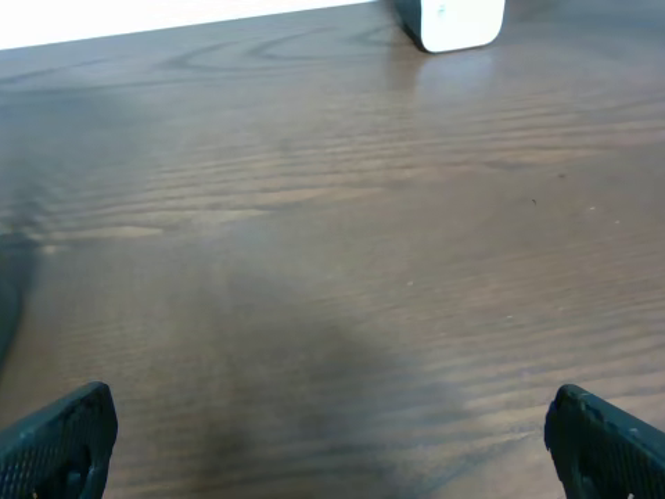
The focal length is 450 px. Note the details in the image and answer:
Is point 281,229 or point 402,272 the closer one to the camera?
point 402,272

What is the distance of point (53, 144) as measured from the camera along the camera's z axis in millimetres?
365

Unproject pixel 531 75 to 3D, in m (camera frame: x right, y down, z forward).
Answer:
(0.192, -0.168, 0.436)

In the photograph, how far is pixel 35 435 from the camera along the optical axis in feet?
0.237

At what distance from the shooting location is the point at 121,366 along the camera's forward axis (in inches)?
9.17

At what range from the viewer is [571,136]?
0.367 meters

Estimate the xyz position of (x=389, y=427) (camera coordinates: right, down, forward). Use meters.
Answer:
(0.027, 0.084, 0.212)

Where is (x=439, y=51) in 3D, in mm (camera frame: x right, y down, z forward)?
(112, -206, 470)

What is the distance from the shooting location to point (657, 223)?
30.0cm

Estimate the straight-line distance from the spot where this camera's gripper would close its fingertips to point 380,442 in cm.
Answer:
12.8

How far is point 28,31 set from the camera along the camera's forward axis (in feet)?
1.609

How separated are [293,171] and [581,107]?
26.5 cm

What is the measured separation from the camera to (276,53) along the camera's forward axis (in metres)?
0.470

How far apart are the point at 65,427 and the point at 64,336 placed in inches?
7.62

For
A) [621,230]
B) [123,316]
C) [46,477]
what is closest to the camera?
[46,477]

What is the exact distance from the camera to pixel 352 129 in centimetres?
37.6

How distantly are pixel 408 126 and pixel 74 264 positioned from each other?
0.271m

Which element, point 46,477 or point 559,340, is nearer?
point 46,477

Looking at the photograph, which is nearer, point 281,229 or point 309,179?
point 281,229

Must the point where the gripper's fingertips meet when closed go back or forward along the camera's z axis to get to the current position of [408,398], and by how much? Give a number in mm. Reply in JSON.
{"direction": "forward", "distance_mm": 126}

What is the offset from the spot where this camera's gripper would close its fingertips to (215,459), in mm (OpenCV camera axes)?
(-51, 61, 107)

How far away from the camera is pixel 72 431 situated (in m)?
0.083

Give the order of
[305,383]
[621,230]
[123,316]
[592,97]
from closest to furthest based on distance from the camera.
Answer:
[305,383], [123,316], [621,230], [592,97]

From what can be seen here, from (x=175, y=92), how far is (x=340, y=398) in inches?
13.10

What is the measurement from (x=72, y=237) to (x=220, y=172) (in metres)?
0.111

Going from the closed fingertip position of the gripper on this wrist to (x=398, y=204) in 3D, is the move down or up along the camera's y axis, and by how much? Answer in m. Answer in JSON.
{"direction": "up", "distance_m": 0.065}

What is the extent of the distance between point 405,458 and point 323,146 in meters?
0.240
